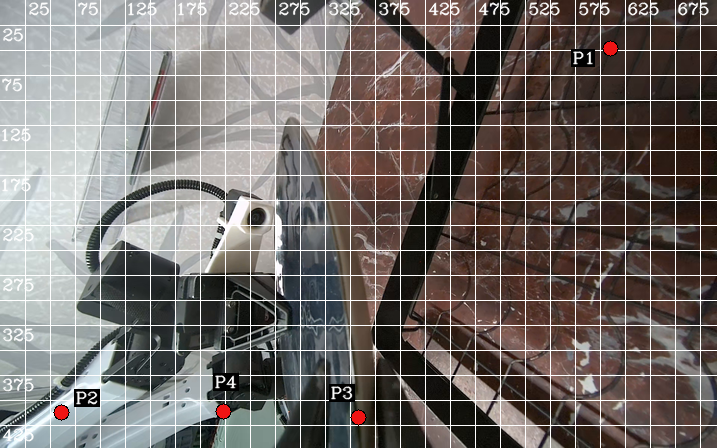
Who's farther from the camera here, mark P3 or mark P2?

mark P2

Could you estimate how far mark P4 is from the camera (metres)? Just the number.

0.379

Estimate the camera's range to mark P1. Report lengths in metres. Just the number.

0.214

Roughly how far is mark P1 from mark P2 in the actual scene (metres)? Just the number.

0.628

